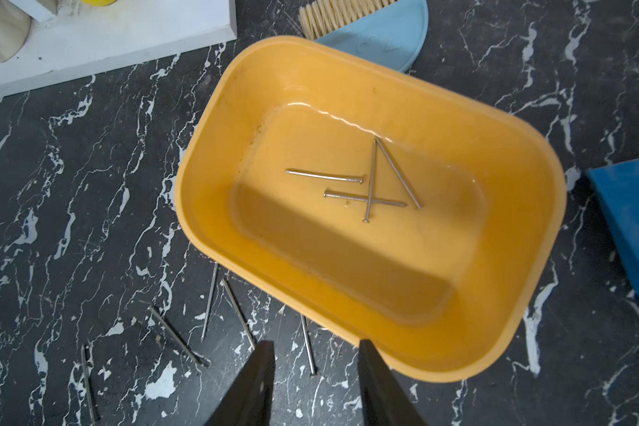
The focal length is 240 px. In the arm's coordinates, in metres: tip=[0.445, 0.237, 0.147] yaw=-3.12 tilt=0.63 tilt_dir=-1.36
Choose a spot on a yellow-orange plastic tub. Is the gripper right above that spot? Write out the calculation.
Yellow-orange plastic tub: pixel (423, 280)
Where the gripper would land: (330, 312)
Error right in the image ≈ 0.076 m
Error up in the image ≈ 0.016 m
Image right, in the arm's axes = (cos(yaw), sin(yaw)) = (cos(-3.12), sin(-3.12)) = (-1.000, -0.022)
Image up, in the arm's axes = (-sin(yaw), cos(yaw)) = (0.022, -1.000)
Move = error right × image right + error up × image up = 0.076 × (-1.000, -0.022) + 0.016 × (0.022, -1.000) = (-0.076, -0.018) m
Goal = tip + move = (0.445, 0.237) + (-0.076, -0.018) = (0.369, 0.219) m
Distance to move = √((-0.076)² + (-0.018)²) = 0.078 m
Lined up (within 0.02 m)? 0.078 ≥ 0.02, so no
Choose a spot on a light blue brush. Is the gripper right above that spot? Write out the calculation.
Light blue brush: pixel (376, 30)
Where the gripper would land: (330, 312)
Error right in the image ≈ 0.043 m
Error up in the image ≈ 0.241 m
Image right, in the arm's axes = (cos(yaw), sin(yaw)) = (cos(-3.12), sin(-3.12)) = (-1.000, -0.022)
Image up, in the arm's axes = (-sin(yaw), cos(yaw)) = (0.022, -1.000)
Move = error right × image right + error up × image up = 0.043 × (-1.000, -0.022) + 0.241 × (0.022, -1.000) = (-0.038, -0.242) m
Goal = tip + move = (0.445, 0.237) + (-0.038, -0.242) = (0.407, -0.005) m
Distance to move = √((-0.038)² + (-0.242)²) = 0.245 m
Lined up (within 0.02 m)? 0.245 ≥ 0.02, so no
